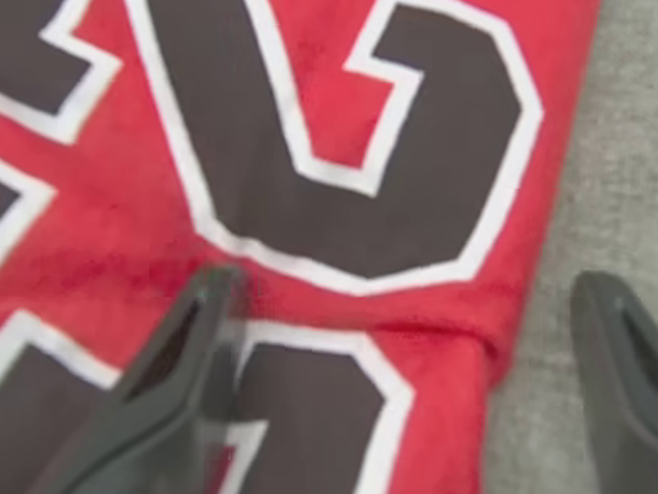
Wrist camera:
How far back from the lens is point (319, 313)?
1: 152 mm
2: 99 mm
-> 2
Is it more than 130 mm from the camera to point (394, 382)?
1: No
2: Yes
-> 1
Tell me how far into the scene point (450, 425) sits, measured from the camera.
1: 87 mm
2: 160 mm
-> 1
Guess how far point (565, 284) is from the lens.
1: 97 mm
2: 198 mm
3: 47 mm
-> 1
From the camera, how far is point (462, 247)?
1: 202 mm
2: 97 mm
-> 2
